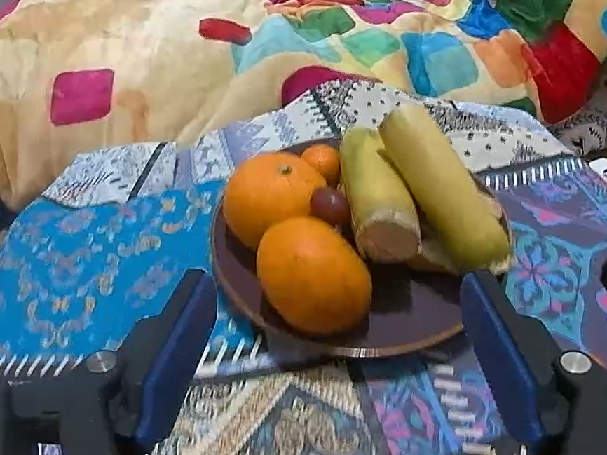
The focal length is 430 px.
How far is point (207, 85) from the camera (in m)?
0.514
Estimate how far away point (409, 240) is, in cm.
21.9
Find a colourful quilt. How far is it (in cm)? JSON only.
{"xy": [102, 55], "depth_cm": 52.0}
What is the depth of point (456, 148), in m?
0.367
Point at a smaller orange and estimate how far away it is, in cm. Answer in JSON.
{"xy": [329, 153], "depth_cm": 30.4}
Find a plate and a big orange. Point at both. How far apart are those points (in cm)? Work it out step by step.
Plate: at (414, 308), depth ≈ 23.6 cm
Big orange: at (270, 188), depth ≈ 24.2 cm
Difference across the image ≈ 10.7 cm
Depth difference = 24.2 - 23.6 = 0.6 cm
Total distance = √(difference across the image² + depth difference²) = √(10.7² + 0.6²) = 10.7 cm
